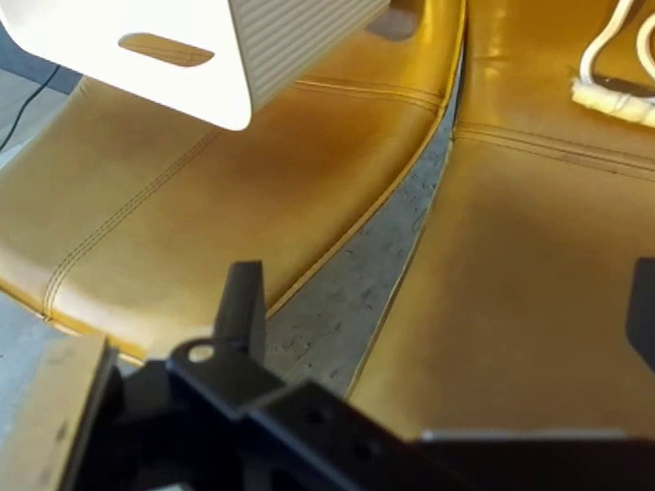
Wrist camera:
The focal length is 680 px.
Prompt: how far apart the surface at 11,204 and the surface at 621,420
Tell me briefly.
Response: The surface at 11,204 and the surface at 621,420 sit about 49.3 cm from each other.

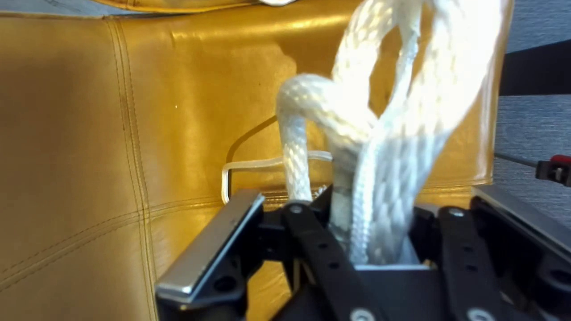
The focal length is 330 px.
Prompt: how far apart the surface at 138,125 and the surface at 14,142
Tell me briefly.
Response: The surface at 138,125 and the surface at 14,142 sit about 11.8 cm from each other.

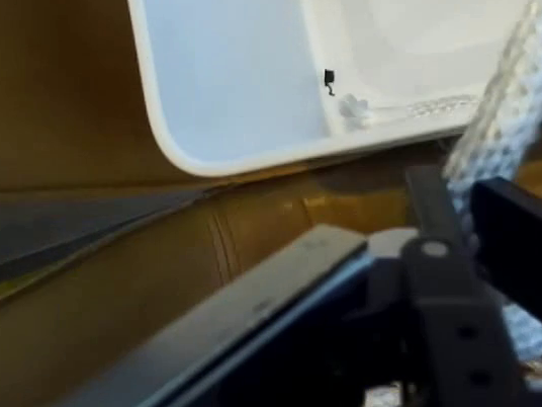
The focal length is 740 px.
Prompt: how far apart the surface at 277,24 and the surface at 476,368
Tell me briefly.
Response: The surface at 277,24 and the surface at 476,368 sit about 32.2 cm from each other.

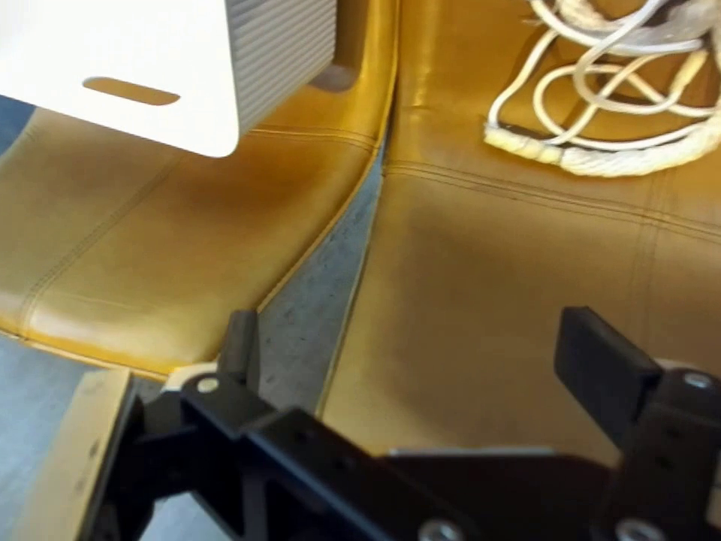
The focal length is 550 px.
Prompt: how far apart the surface at 56,416 and the surface at 105,184
Tell me briefly.
Response: The surface at 56,416 and the surface at 105,184 sit about 23.8 cm from each other.

